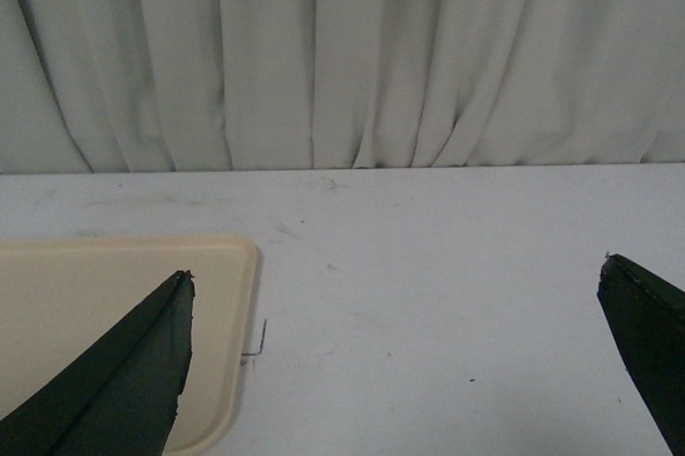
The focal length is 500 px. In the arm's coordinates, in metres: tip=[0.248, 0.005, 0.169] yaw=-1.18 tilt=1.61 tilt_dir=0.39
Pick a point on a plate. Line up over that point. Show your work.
Plate: pixel (47, 318)
Where the gripper would land: below the image
Offset right in the image ≈ -0.261 m
Offset up in the image ≈ 0.235 m
Image right, in the arm's axes = (cos(yaw), sin(yaw)) = (cos(-1.18), sin(-1.18)) = (0.381, -0.925)
Image up, in the arm's axes = (-sin(yaw), cos(yaw)) = (0.925, 0.381)
Move = offset right × image right + offset up × image up = -0.261 × (0.381, -0.925) + 0.235 × (0.925, 0.381) = (0.118, 0.331) m
New position = tip + move = (0.248, 0.005) + (0.118, 0.331) = (0.366, 0.336) m
Length of the move = √(0.118² + 0.331²) = 0.351 m
Lined up already (within 0.02 m)? 0.351 ≥ 0.02, so no
